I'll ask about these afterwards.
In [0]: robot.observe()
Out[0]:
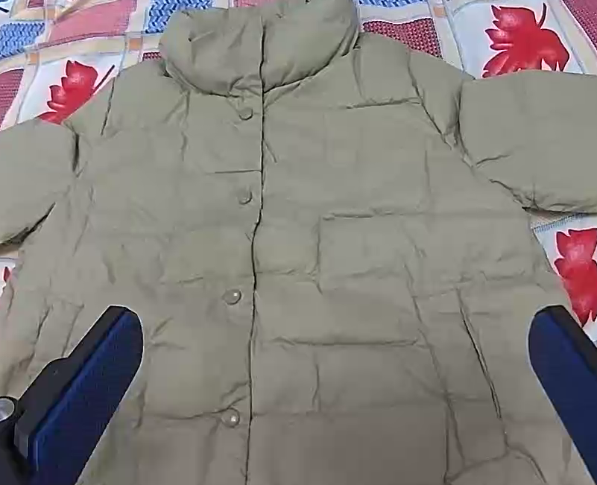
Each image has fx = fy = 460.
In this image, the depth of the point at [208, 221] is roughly 43.4 cm.
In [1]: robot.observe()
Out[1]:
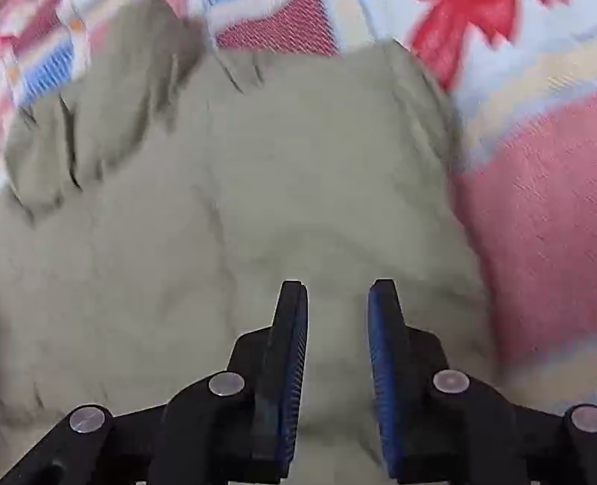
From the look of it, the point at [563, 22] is 17.9 cm from the camera.
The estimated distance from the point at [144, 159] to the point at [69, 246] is 9.3 cm.
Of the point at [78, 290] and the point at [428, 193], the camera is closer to the point at [428, 193].
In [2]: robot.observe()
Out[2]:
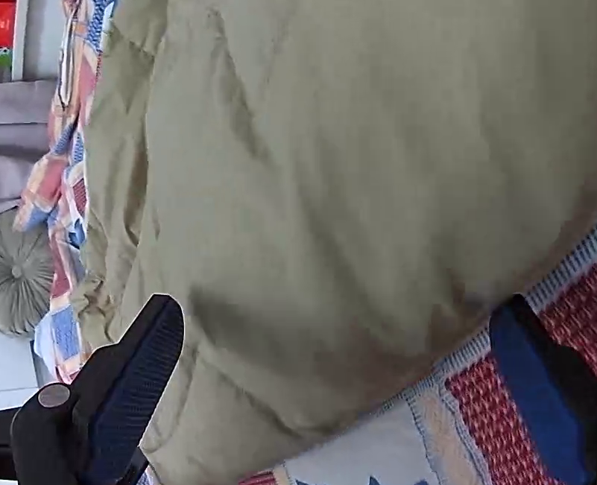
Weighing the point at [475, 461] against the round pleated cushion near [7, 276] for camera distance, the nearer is the point at [475, 461].
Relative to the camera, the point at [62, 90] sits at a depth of 77.2 cm.
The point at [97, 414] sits 7.5 cm from the camera.
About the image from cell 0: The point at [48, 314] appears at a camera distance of 41.6 cm.
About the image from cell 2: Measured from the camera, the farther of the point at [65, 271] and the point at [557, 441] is the point at [65, 271].
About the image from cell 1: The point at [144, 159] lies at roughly 29.0 cm from the camera.
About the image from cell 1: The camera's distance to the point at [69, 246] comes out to 31.3 cm.
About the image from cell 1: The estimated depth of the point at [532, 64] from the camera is 18.7 cm.
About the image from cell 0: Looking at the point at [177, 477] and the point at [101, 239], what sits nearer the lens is the point at [177, 477].
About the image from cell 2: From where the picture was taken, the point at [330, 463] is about 25.4 cm away.
